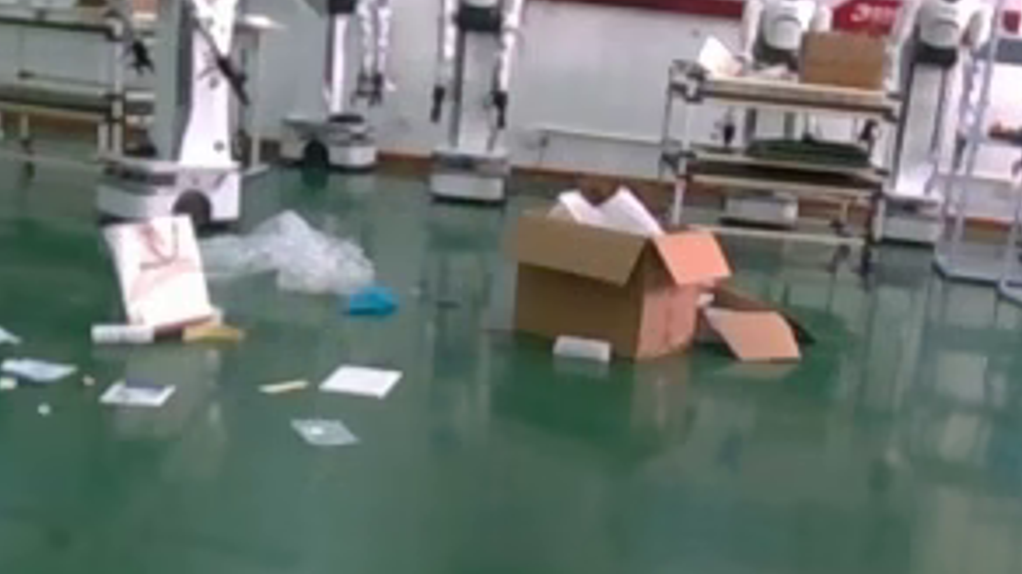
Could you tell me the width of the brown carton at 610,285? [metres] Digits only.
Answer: 0.35
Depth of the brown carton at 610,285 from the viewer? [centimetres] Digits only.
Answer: 417
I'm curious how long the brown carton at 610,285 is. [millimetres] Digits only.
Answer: 587
